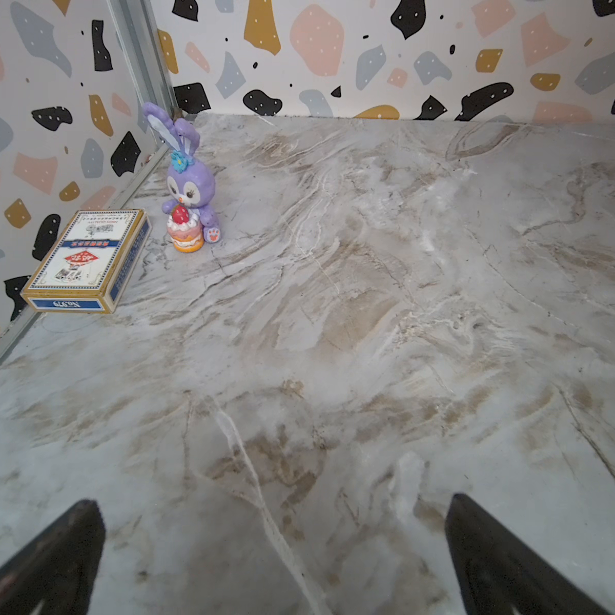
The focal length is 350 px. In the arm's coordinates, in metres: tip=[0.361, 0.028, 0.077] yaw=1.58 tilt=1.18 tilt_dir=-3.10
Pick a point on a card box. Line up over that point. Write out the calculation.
Card box: at (86, 261)
Where the gripper would land: (288, 560)
Offset right in the picture ≈ -0.139 m
Offset up in the picture ≈ 0.169 m
Picture right, in the arm's axes = (cos(yaw), sin(yaw)) = (cos(1.58), sin(1.58)) = (-0.009, 1.000)
Picture up, in the arm's axes = (-sin(yaw), cos(yaw)) = (-1.000, -0.009)
Move = offset right × picture right + offset up × picture up = -0.139 × (-0.009, 1.000) + 0.169 × (-1.000, -0.009) = (-0.168, -0.141) m
New position = tip + move = (0.361, 0.028) + (-0.168, -0.141) = (0.193, -0.113) m
Length of the move = √((-0.168)² + (-0.141)²) = 0.219 m
Lined up before the move (within 0.02 m)? 0.219 ≥ 0.02, so no
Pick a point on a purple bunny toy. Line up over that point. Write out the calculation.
Purple bunny toy: at (187, 186)
Where the gripper would land: (288, 560)
Offset right in the picture ≈ -0.064 m
Offset up in the picture ≈ 0.209 m
Picture right, in the arm's axes = (cos(yaw), sin(yaw)) = (cos(1.58), sin(1.58)) = (-0.009, 1.000)
Picture up, in the arm's axes = (-sin(yaw), cos(yaw)) = (-1.000, -0.009)
Move = offset right × picture right + offset up × picture up = -0.064 × (-0.009, 1.000) + 0.209 × (-1.000, -0.009) = (-0.208, -0.066) m
New position = tip + move = (0.361, 0.028) + (-0.208, -0.066) = (0.153, -0.038) m
Length of the move = √((-0.208)² + (-0.066)²) = 0.218 m
Lined up before the move (within 0.02 m)? 0.218 ≥ 0.02, so no
